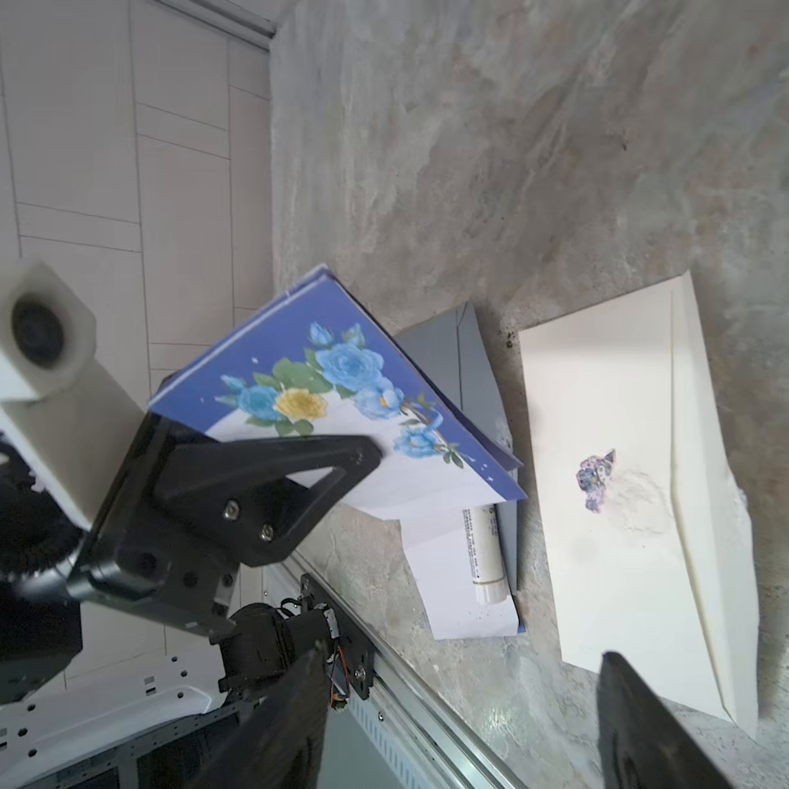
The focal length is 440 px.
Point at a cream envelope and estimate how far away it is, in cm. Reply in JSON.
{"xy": [651, 550], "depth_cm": 25.6}
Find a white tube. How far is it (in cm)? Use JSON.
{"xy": [480, 520], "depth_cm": 34.0}
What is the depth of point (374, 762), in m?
0.533
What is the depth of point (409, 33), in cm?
40.0
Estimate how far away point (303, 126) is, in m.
0.581
